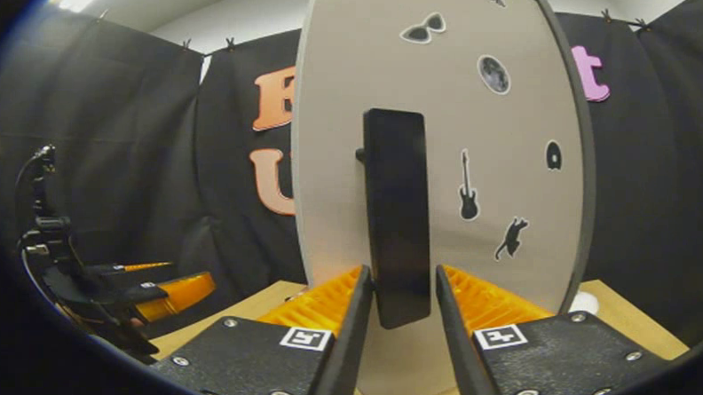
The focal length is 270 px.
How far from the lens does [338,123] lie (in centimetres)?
14.3

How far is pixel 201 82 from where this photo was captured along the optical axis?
83.5 centimetres

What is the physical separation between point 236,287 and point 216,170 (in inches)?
21.15

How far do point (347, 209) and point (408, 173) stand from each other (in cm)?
4.0

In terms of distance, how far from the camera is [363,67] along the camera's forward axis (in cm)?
14.5

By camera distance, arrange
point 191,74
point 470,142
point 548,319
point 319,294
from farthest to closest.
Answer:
point 191,74 → point 470,142 → point 319,294 → point 548,319

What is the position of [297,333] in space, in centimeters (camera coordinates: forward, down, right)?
(7.7, 5.2, -2.0)

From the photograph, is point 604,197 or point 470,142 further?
point 604,197

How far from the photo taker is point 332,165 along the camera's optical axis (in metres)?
0.144

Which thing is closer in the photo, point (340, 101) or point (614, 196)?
point (340, 101)

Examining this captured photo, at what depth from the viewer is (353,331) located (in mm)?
86

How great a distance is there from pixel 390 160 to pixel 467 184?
0.253 ft

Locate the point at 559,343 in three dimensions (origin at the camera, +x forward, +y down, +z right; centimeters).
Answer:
(4.7, 5.3, 5.7)

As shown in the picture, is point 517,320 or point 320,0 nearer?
point 517,320

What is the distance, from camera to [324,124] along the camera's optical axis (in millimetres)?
140

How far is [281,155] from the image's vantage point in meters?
0.919

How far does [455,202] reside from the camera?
0.577 ft

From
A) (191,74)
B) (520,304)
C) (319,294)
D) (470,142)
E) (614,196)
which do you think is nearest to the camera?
(520,304)

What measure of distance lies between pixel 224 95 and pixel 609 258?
5.118 feet

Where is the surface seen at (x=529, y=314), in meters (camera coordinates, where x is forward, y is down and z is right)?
(0.077, 0.055, 0.065)

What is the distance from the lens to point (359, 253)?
153 millimetres

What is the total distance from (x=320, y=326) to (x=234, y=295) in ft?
3.592

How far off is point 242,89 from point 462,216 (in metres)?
0.980
